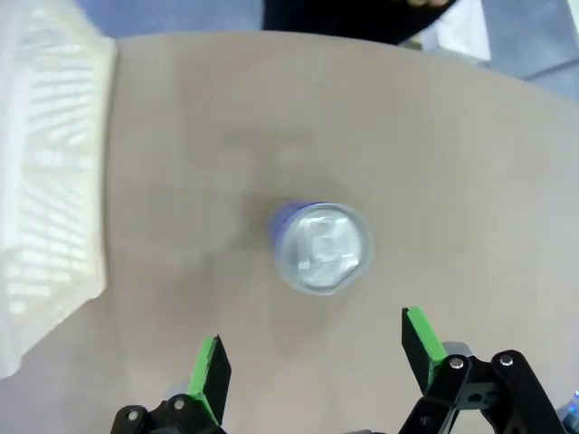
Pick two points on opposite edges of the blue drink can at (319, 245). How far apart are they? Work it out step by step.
Actual size: about 5.2 cm
Edges: (319, 202), (319, 295)
Size in the image = 295 - 202 = 93 px
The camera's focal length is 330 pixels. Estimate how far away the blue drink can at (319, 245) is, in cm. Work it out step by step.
Depth = focal length * actual size / size in the image = 330 * 5.2 / 93 = 18.5 cm
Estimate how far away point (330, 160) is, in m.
0.310
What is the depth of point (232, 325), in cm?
31.4
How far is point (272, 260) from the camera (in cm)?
31.2
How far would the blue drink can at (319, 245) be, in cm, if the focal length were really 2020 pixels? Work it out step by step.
Depth = focal length * actual size / size in the image = 2020 * 5.2 / 93 = 112.9 cm
